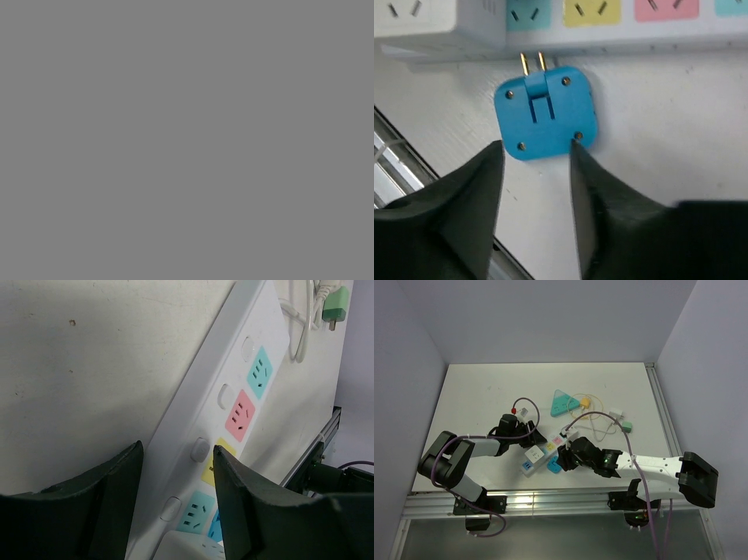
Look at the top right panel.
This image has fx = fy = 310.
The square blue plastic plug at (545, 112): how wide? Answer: 6.4 centimetres
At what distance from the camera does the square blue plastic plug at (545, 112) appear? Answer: 20.1 centimetres
